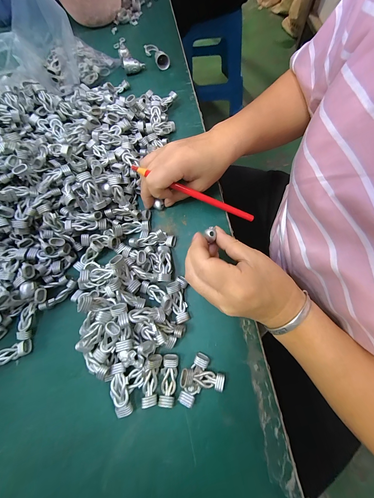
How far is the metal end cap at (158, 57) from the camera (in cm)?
38.5
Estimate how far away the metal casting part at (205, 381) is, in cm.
20.8
